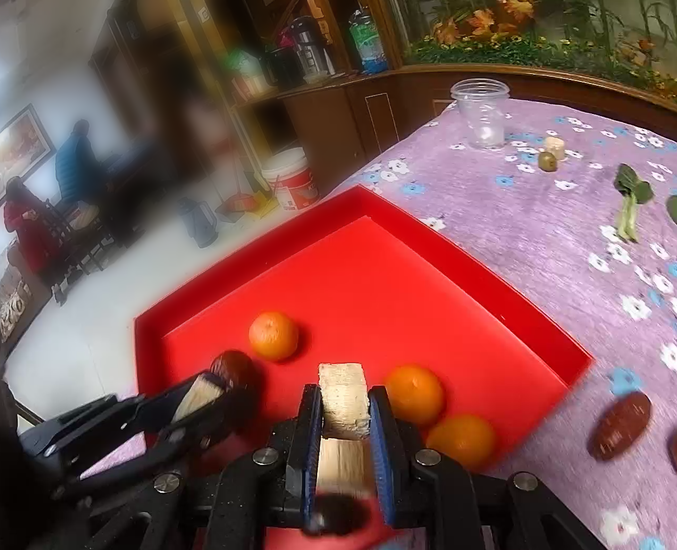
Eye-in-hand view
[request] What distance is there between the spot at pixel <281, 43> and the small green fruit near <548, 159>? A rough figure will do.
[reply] 183cm or so.
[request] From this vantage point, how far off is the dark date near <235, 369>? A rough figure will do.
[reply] It's about 18cm away.
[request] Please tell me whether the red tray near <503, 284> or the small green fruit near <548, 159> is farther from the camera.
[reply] Looks like the small green fruit.
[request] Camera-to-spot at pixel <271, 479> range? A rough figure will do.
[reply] Its depth is about 7cm.
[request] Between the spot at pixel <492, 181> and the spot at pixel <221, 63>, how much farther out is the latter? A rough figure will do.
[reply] That's about 127cm.
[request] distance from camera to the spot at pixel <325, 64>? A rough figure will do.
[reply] I'd estimate 143cm.
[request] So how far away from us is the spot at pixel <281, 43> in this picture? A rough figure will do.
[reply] Close to 151cm.
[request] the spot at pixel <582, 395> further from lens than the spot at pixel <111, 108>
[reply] no
